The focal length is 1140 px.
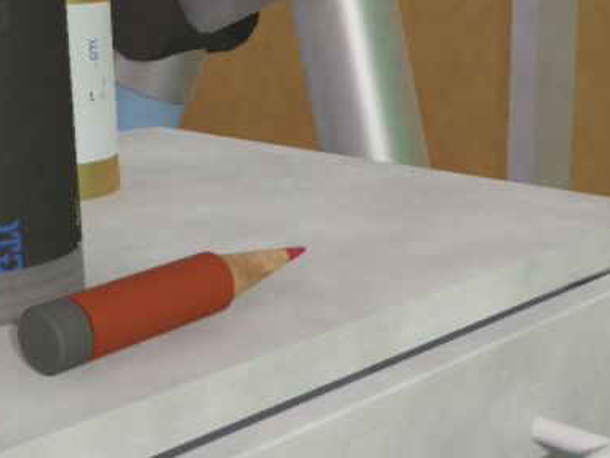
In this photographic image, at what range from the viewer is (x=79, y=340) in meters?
0.267

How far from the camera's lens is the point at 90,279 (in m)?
0.348

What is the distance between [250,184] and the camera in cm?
47.8

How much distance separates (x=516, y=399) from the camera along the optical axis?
35.0 centimetres

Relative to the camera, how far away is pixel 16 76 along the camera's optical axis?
29.5 cm

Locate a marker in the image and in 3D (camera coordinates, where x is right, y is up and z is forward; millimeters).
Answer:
(140, 306), at (-41, -19, 282)

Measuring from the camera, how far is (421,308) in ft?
1.075
